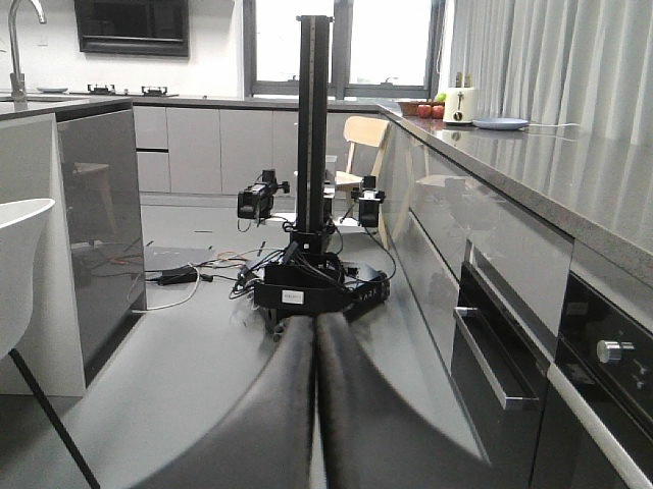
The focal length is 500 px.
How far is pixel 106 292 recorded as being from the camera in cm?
184.9

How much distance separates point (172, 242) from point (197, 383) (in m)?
1.621

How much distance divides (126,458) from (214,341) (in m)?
0.649

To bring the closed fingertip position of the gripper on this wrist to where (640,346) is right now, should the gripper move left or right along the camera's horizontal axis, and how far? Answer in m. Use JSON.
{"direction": "right", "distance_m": 0.425}

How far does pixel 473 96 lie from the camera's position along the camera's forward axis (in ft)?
7.160

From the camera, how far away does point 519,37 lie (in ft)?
9.229

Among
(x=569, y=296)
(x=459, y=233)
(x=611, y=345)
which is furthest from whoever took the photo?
(x=459, y=233)

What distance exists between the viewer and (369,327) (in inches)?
85.48

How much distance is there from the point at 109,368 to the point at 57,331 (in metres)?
0.285

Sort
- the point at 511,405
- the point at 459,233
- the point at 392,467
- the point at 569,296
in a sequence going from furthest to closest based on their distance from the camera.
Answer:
the point at 459,233
the point at 511,405
the point at 569,296
the point at 392,467

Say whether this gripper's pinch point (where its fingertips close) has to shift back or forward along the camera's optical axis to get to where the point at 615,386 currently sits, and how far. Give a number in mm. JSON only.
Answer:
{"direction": "forward", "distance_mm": 598}

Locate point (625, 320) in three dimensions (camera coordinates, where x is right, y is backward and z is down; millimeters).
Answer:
(425, -693, 132)

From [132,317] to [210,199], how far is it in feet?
7.026

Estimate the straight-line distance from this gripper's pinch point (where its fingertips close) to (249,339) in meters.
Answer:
1.968

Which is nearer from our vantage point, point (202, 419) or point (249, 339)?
point (202, 419)

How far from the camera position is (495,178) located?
3.862 ft

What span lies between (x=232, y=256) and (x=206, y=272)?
0.295 meters

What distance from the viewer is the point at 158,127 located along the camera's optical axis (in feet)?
13.360

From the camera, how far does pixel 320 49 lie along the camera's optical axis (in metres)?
1.970

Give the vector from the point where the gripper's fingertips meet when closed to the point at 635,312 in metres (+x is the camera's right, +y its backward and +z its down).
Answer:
(0.425, -0.552, 0.088)

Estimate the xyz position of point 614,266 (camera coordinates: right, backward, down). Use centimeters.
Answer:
(42.4, -71.7, 6.1)

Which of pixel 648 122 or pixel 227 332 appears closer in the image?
pixel 648 122

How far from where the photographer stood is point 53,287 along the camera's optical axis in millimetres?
1558

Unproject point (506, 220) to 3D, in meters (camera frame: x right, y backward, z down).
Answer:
(0.431, -1.133, -0.006)

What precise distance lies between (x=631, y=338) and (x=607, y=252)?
0.400 ft

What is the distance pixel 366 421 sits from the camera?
7.3 cm

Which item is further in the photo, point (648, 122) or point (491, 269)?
point (648, 122)
